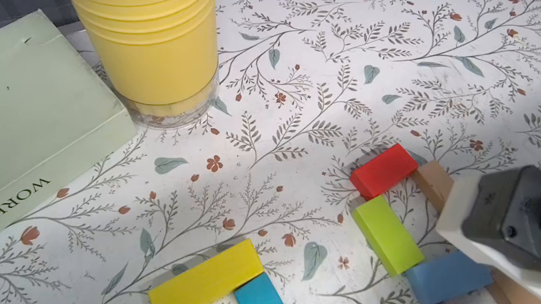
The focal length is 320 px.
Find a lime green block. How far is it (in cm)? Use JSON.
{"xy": [393, 244], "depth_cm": 27.3}
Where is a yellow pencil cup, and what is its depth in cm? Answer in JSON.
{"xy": [152, 29], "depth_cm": 22.9}
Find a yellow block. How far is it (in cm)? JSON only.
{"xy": [203, 284], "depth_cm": 25.2}
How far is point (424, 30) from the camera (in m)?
0.430
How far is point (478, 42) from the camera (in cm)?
42.1
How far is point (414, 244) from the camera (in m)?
0.273
